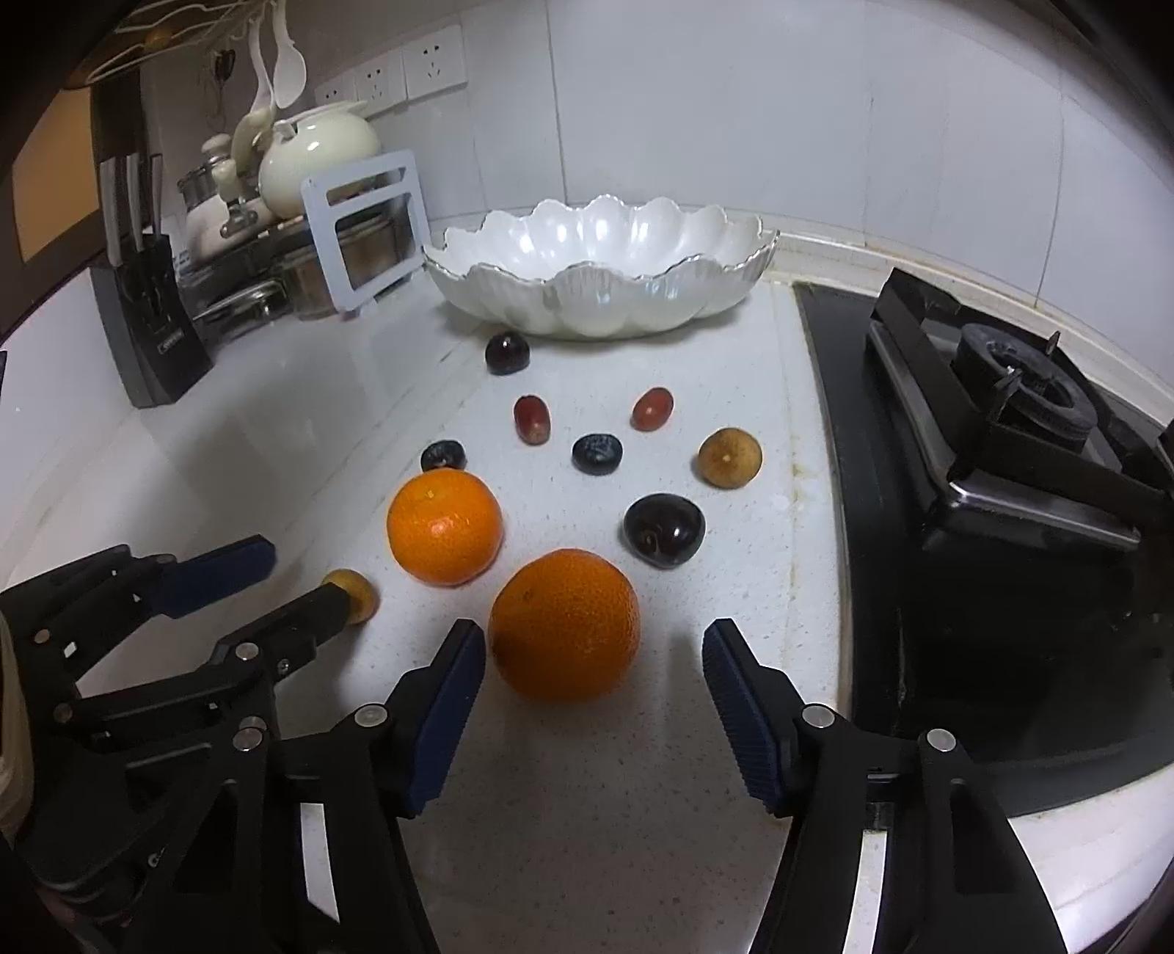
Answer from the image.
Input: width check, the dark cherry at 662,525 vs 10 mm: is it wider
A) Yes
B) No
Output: A
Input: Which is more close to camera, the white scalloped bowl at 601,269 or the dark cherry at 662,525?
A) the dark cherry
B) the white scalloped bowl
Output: A
